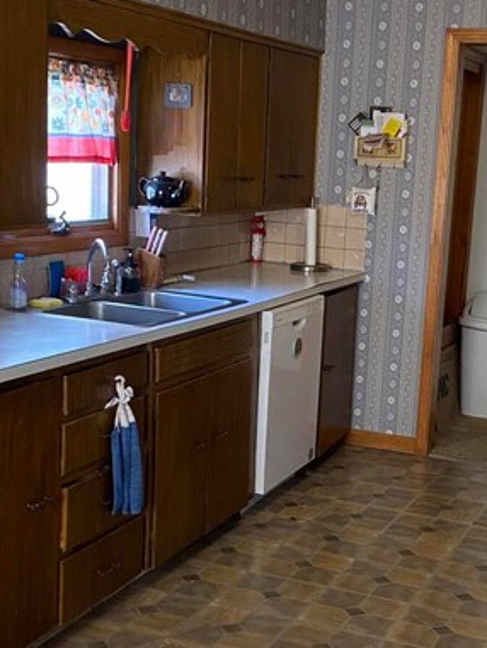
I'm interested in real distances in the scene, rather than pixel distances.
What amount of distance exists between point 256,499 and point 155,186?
1.37 m

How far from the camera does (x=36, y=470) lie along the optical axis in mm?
3173

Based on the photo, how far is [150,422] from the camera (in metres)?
3.74

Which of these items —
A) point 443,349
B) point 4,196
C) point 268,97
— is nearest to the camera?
point 4,196

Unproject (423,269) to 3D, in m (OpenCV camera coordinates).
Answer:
(0.92, -0.28, 5.63)

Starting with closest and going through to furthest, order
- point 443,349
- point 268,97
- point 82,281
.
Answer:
point 82,281 → point 268,97 → point 443,349

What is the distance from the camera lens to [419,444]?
5.72 meters

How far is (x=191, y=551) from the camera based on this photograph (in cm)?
424

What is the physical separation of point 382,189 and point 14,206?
260 cm

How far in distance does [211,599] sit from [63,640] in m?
0.56

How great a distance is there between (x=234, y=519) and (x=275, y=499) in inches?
13.9

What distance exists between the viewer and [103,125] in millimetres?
4507

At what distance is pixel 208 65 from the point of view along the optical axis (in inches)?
184

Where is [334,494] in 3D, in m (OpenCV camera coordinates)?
(0.41, 0.78, 5.00)

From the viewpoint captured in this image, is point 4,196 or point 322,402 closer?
point 4,196

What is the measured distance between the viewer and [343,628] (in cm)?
362

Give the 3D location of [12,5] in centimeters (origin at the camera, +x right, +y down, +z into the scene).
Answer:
(-69, -95, 341)

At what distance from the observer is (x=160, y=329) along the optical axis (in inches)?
145

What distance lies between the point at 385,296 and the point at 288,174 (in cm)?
81

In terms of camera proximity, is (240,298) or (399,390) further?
(399,390)

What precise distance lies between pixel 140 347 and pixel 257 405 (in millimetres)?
1066

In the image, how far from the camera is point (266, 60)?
16.9ft

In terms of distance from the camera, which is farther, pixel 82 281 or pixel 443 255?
pixel 443 255
